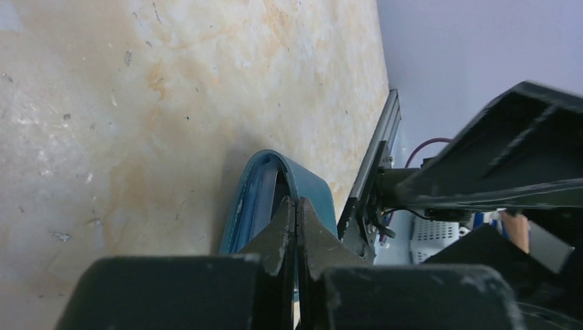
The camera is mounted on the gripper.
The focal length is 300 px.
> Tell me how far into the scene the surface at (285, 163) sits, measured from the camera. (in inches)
6.1
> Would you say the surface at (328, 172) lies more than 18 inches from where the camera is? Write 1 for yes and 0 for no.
0
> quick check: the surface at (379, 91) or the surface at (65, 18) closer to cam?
surface at (65, 18)
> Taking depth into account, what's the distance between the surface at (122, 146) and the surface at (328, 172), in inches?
8.6
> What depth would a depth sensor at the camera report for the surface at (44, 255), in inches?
3.7
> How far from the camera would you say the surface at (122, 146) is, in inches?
4.6
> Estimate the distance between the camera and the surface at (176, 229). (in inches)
5.5
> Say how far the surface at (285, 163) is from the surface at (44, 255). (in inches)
4.0
